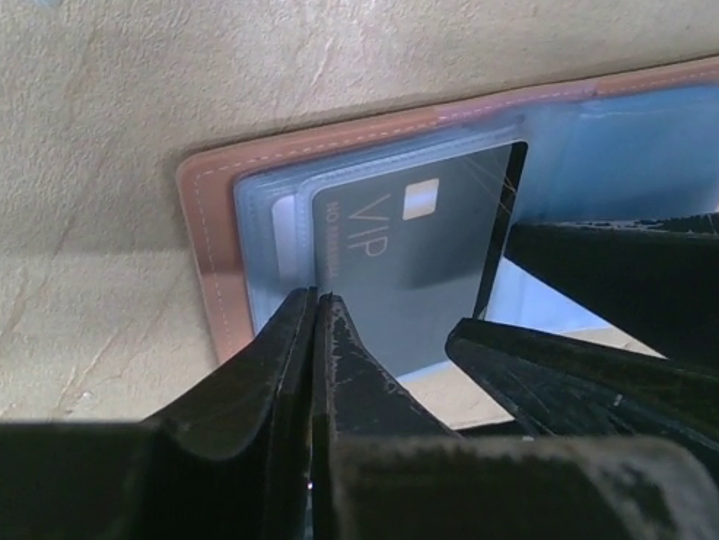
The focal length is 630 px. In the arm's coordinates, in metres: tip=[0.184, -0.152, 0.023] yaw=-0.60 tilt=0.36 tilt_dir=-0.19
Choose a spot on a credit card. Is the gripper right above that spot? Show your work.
Credit card: at (412, 224)
Spot straight below the gripper: (307, 280)
Gap right in the picture: about 0.027 m
Gap up in the picture: about 0.010 m
Picture right, in the arm's axes = (cos(yaw), sin(yaw)) = (cos(-0.60), sin(-0.60)) = (0.825, -0.565)
Picture up, in the arm's axes = (-sin(yaw), cos(yaw)) = (0.565, 0.825)
Move = gap right * picture right + gap up * picture up = 0.027 * (0.825, -0.565) + 0.010 * (0.565, 0.825) = (0.028, -0.007) m
Target = tip + move = (0.184, -0.152) + (0.028, -0.007) = (0.212, -0.159) m
Distance to move = sqrt(0.028^2 + (-0.007)^2) = 0.029 m
Lined up (within 0.02 m)? 0.029 >= 0.02, so no
